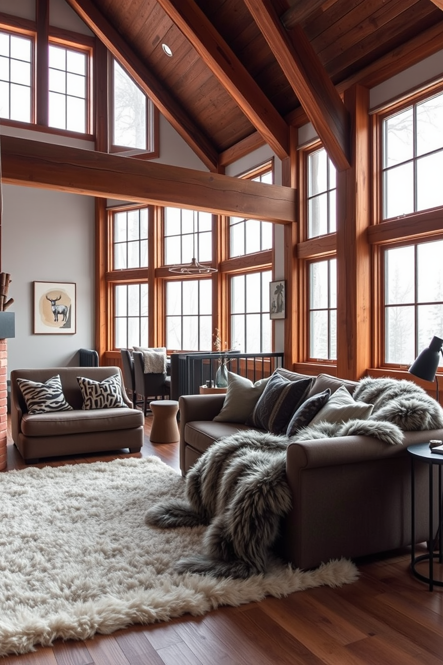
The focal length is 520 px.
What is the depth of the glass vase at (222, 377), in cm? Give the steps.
Edges: (222, 363), (222, 388)
Physical span ~ 25.9 cm
Span in the image = 388 - 363 = 25 px
Depth = focal length * physical span / span in the image = 520 * 25.9 / 25 = 538.7 cm
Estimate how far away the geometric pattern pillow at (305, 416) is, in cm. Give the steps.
Edges: (328, 388), (287, 436)
Physical span ~ 38.2 cm
Span in the image = sqrt((328 - 287)**2 + (436 - 388)**2) = 63 px
Depth = focal length * physical span / span in the image = 520 * 38.2 / 63 = 315.3 cm
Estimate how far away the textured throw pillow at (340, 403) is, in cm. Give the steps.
Edges: (308, 424), (373, 406)
Physical span ~ 37.3 cm
Span in the image = sqrt((373 - 308)**2 + (424 - 406)**2) = 67 px
Depth = focal length * physical span / span in the image = 520 * 37.3 / 67 = 289.5 cm
